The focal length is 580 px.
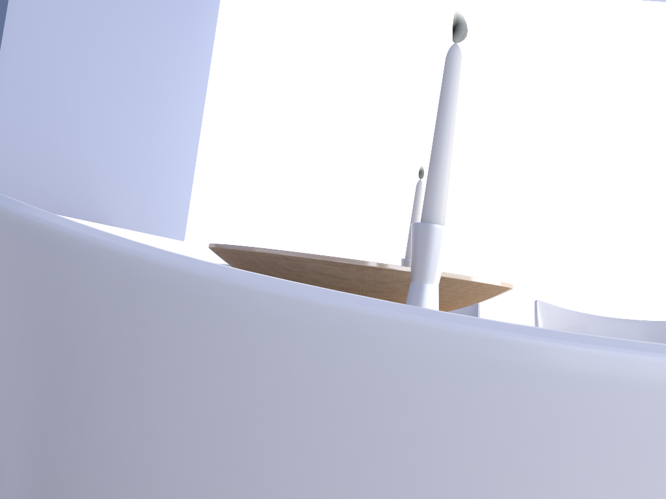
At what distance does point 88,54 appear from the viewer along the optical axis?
233cm

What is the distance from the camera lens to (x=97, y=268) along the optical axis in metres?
0.19

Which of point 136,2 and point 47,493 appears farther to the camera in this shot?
point 136,2

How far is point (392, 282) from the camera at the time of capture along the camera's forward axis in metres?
0.74

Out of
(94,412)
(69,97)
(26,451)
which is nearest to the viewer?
(94,412)

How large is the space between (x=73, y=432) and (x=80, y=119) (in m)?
2.41

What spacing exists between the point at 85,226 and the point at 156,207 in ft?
10.2

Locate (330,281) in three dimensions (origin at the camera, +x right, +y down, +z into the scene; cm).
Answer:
(0, 4, 76)

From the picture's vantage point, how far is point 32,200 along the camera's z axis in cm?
210

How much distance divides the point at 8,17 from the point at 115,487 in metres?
2.11

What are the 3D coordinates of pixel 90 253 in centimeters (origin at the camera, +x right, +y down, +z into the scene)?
(-8, 0, 19)

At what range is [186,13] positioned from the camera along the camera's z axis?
323cm

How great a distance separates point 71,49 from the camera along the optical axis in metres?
2.21

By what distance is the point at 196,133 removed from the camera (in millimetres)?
3601

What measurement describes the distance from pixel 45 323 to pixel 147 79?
2.92 metres

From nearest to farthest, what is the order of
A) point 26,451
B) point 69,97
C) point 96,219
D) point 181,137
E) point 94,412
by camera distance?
1. point 94,412
2. point 26,451
3. point 69,97
4. point 96,219
5. point 181,137

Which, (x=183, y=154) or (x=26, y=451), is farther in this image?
(x=183, y=154)

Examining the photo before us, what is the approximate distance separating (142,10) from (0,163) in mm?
1184

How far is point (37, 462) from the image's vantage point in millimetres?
211

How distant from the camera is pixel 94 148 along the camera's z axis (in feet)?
8.10

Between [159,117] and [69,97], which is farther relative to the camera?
[159,117]

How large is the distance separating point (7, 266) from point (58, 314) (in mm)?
35

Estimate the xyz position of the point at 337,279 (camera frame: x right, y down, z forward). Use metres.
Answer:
(0.01, 0.04, 0.75)
